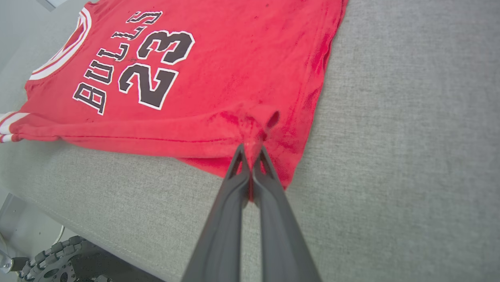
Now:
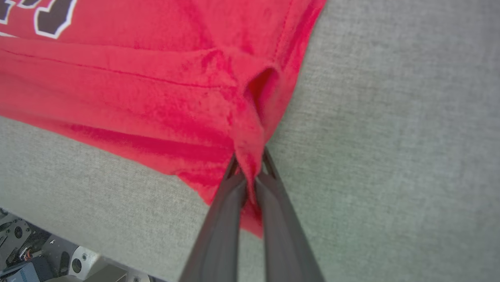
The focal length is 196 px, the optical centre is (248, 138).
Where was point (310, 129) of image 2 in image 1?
[329, 145]
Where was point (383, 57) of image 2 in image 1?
[372, 95]
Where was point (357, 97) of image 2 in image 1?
[359, 121]
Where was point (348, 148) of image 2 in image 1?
[359, 156]
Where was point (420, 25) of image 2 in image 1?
[394, 74]
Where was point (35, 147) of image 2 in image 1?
[131, 172]
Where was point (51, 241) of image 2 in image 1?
out of view
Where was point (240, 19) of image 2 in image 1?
[276, 83]
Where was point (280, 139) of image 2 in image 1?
[308, 153]
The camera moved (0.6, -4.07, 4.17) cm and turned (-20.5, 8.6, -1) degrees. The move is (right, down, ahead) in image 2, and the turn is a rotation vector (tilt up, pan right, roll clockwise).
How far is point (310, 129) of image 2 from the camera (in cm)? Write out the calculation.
Match in image 1: (329, 145)
Lens distortion: small
Corrected for the turn = (329, 145) rotated by (20.5, -8.6, 1) degrees = (300, 75)
Disparity in y = 75 − 129 = -54 px
Pixels from centre = 75 − 138 = -63 px
Depth = (focal length × move down − pixels from centre × move ahead) / disparity = (196 × (-4.07) − (-63) × 4.17) / (-54) = (-797.72 − (-262.71)) / (-54) = -535.01 / (-54) = 9.9 cm
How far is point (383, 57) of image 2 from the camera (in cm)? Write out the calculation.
Match in image 1: (372, 95)
Lens distortion: small
Corrected for the turn = (372, 95) rotated by (20.5, -8.6, 1) degrees = (350, 21)
Disparity in y = 21 − 57 = -36 px
Pixels from centre = 21 − 138 = -117 px
Depth = (focal length × move down − pixels from centre × move ahead) / disparity = (196 × (-4.07) − (-117) × 4.17) / (-36) = (-797.72 − (-487.89)) / (-36) = -309.83 / (-36) = 8.6 cm
